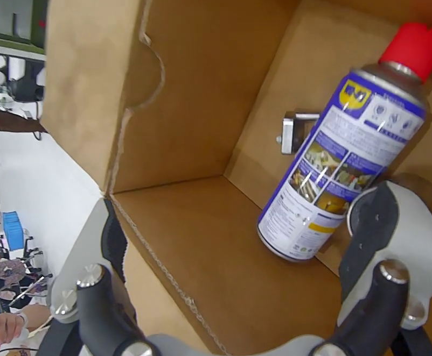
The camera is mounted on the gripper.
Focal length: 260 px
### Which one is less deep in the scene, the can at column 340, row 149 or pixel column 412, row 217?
pixel column 412, row 217

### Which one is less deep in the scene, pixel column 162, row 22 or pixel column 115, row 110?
pixel column 162, row 22

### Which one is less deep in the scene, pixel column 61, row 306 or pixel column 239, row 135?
pixel column 61, row 306

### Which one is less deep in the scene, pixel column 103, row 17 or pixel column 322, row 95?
pixel column 103, row 17

